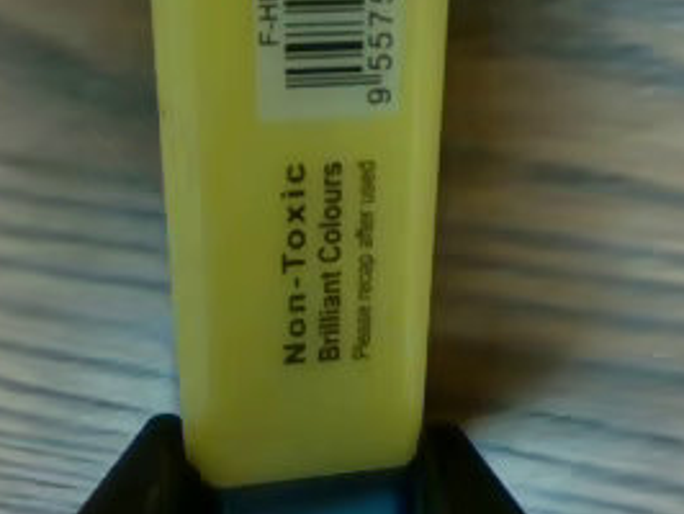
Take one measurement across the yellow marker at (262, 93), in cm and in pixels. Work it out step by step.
Actual size ≈ 2.4 cm
Endpoints: (160, 93), (441, 93)
Size in the image = 441 − 160 = 281 px
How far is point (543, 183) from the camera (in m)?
0.087
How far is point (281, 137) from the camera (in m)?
0.070
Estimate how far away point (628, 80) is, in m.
0.082
